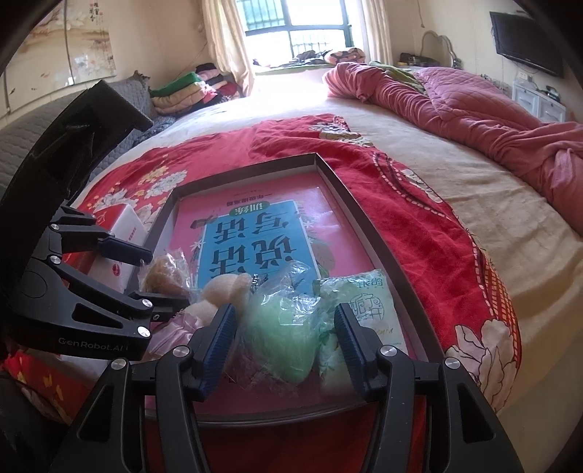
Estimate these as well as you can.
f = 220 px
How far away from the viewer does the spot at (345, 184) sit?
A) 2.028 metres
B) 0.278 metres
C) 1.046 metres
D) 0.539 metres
B
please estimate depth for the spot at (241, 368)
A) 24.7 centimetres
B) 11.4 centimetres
B
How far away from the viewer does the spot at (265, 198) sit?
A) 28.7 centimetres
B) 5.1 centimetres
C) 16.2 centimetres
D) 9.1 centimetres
A
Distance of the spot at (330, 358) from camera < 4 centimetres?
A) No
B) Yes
A
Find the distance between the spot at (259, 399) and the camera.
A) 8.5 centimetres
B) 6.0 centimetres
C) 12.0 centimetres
C
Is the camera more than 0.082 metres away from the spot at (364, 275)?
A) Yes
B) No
A
